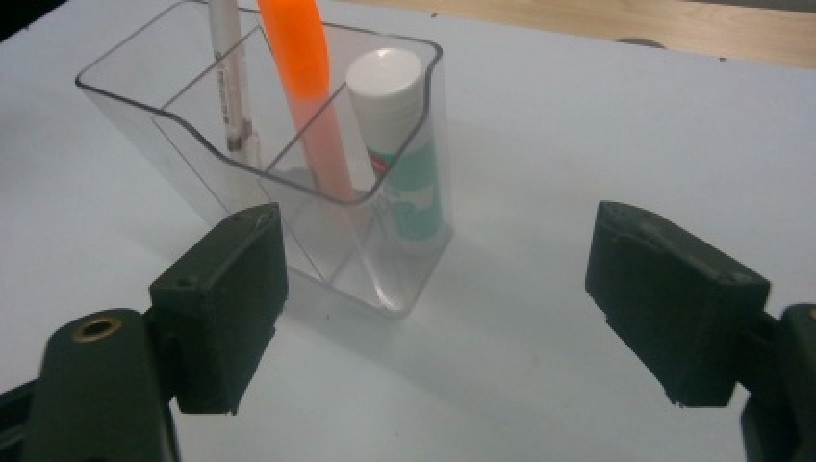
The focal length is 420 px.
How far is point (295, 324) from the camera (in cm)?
19.8
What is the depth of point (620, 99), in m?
0.255
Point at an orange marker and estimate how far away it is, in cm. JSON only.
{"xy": [293, 24], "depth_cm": 13.6}
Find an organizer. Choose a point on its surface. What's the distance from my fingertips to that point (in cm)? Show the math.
Where the fingertips would meet: at (440, 255), depth: about 11.2 cm
Organizer: at (358, 249), depth: about 14.5 cm
Ahead = object depth - fingertip depth = 14.5 - 11.2 = 3.3 cm
Right of the fingertips: about -2.6 cm
Down from the fingertips: about 0.0 cm
Distance = sqrt(ahead^2 + right^2 + down^2) = sqrt(3.3^2 + (-2.6)^2 + 0.0^2) = 4.2 cm
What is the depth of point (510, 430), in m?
0.161
